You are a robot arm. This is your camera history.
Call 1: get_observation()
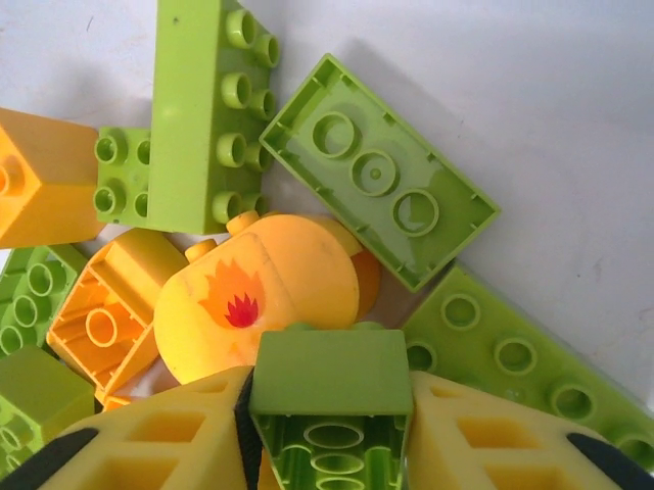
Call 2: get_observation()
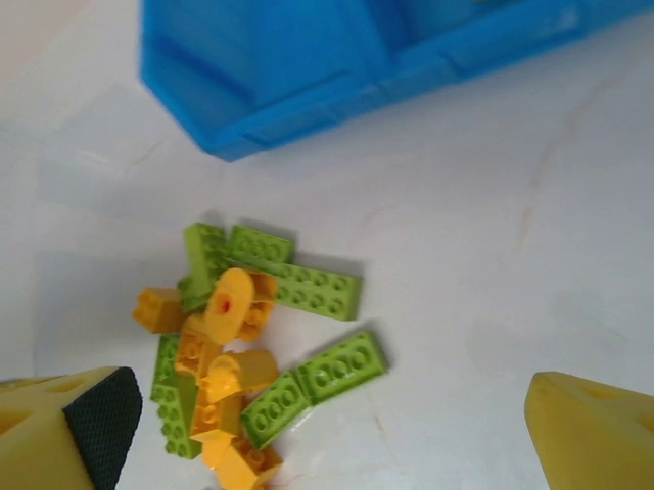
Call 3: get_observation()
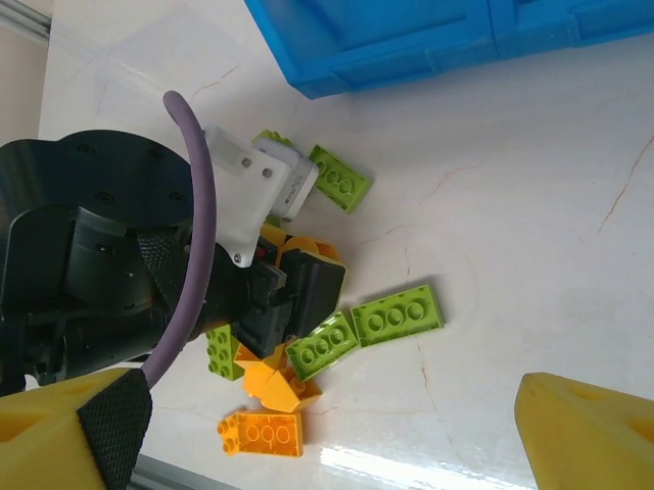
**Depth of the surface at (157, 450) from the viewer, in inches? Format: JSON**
{"value_in": 16.6}

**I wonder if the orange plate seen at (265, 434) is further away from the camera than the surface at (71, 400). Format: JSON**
{"value": true}

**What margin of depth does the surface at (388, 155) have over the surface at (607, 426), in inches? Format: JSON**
{"value_in": 10.1}

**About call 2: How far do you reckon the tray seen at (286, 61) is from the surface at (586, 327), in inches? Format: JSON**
{"value_in": 12.1}

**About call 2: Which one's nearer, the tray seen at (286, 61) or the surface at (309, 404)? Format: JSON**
{"value": "surface at (309, 404)"}

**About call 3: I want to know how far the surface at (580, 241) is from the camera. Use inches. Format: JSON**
{"value_in": 9.6}

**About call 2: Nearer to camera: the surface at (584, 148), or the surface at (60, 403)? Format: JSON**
{"value": "surface at (60, 403)"}

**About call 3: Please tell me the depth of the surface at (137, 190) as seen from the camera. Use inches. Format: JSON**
{"value_in": 6.0}

